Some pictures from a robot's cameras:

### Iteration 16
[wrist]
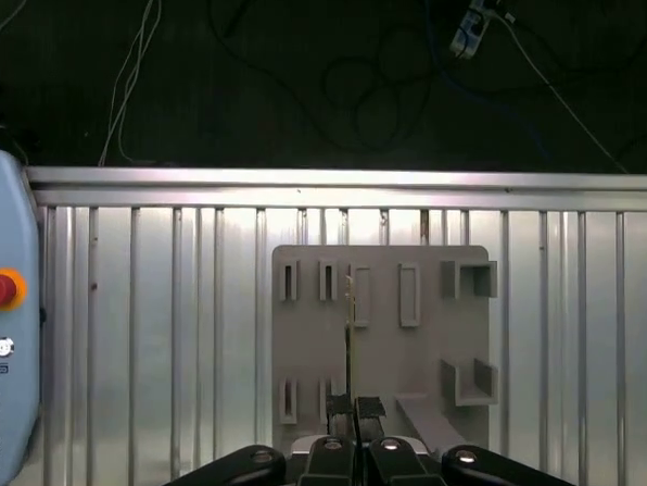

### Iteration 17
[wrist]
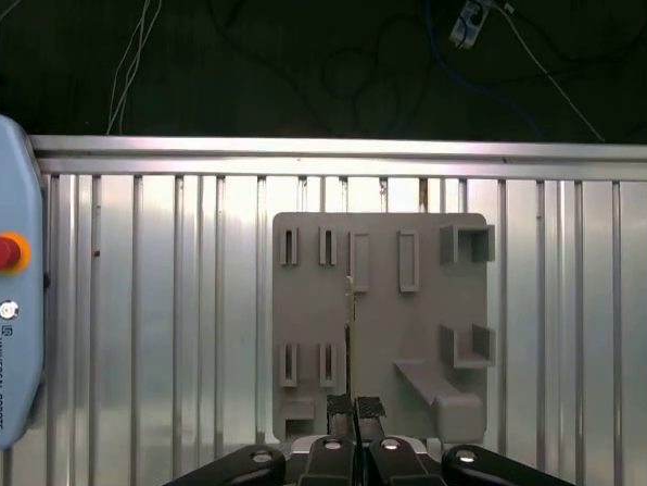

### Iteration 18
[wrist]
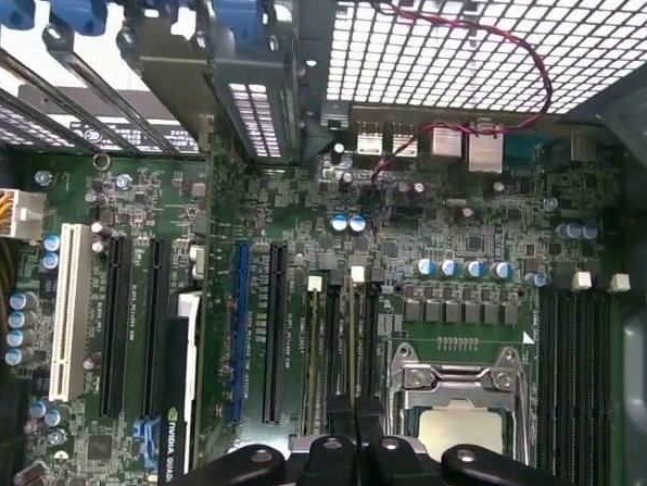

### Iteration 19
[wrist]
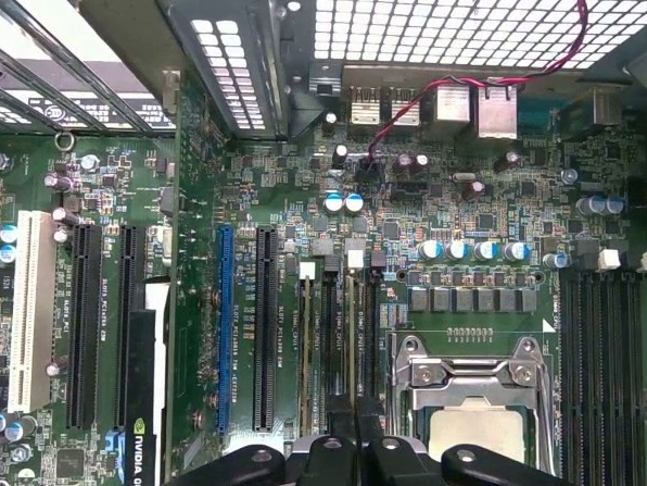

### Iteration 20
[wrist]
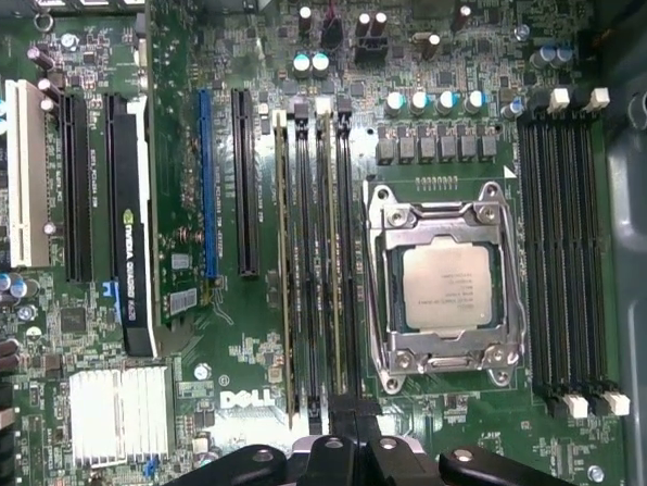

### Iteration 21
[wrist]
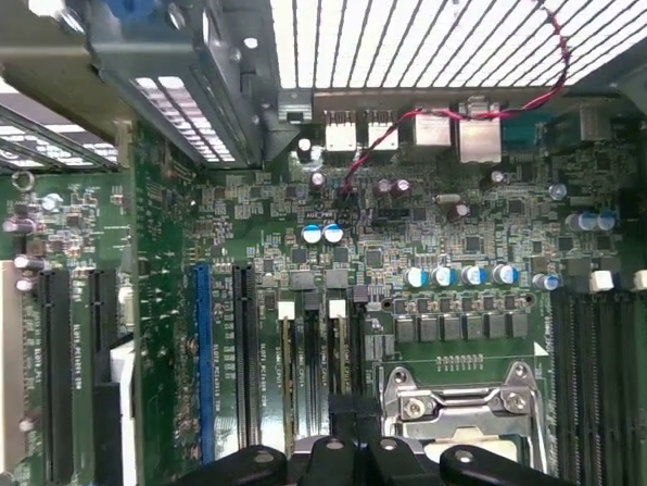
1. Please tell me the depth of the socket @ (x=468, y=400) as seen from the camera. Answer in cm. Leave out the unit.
19.0
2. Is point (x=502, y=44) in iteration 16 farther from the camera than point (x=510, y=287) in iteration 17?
Yep
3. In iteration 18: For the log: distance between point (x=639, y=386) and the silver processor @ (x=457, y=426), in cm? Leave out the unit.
10.0
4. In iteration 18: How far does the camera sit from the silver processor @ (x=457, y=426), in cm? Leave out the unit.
21.6
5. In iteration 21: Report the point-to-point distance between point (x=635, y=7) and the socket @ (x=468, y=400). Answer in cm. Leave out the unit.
15.4
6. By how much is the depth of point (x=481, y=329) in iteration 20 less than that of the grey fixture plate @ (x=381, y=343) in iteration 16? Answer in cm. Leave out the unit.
19.7
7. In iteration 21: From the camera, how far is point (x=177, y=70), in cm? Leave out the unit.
9.5
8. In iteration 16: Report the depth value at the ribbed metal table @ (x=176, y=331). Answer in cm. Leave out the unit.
40.8
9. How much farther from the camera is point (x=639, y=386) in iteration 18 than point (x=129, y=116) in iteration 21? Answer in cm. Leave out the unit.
10.1
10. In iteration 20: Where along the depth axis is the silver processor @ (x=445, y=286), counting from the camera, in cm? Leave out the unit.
20.9
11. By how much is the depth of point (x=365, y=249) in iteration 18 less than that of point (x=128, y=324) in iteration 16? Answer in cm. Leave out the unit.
17.7
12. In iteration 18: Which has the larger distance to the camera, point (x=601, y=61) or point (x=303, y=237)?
point (x=303, y=237)
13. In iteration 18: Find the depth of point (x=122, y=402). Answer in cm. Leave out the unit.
21.8
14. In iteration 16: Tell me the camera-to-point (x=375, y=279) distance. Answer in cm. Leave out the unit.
40.9
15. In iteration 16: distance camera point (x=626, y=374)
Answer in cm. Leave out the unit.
42.1
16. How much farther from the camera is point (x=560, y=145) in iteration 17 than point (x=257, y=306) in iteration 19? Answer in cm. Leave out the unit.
23.4
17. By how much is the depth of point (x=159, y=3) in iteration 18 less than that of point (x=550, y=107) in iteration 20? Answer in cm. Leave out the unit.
9.0
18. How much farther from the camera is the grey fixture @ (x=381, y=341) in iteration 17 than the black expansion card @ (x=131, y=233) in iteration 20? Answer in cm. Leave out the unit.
26.8
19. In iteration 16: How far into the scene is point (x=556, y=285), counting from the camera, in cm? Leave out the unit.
42.3
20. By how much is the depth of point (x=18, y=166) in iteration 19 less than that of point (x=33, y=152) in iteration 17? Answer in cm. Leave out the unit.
19.5
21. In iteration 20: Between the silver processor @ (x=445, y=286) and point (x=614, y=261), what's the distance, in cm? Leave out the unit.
9.2
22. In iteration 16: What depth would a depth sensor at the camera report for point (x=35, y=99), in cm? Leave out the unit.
123.6
